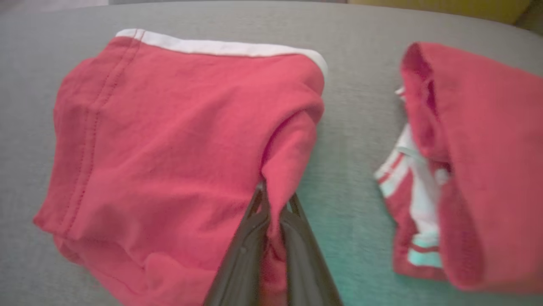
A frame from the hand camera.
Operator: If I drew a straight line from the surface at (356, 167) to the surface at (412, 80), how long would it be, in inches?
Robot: 3.2
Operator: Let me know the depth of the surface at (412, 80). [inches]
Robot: 6.2
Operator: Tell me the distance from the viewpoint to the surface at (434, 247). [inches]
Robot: 4.5
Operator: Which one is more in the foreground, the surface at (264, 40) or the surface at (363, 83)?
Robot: surface at (363, 83)
